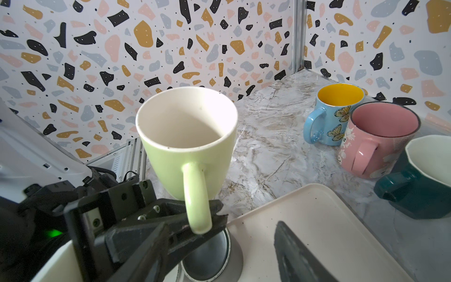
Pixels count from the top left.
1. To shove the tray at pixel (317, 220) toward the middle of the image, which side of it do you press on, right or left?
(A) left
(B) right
(B) right
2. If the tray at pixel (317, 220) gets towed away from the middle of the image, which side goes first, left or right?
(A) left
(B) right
(B) right
